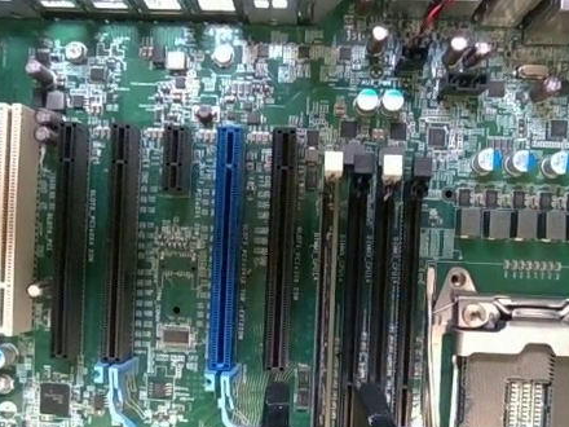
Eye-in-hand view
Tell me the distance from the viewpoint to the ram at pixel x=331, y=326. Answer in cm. 19.0
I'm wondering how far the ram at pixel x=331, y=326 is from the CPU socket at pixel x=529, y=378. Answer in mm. 76
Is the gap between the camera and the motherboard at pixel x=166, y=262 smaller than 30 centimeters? yes
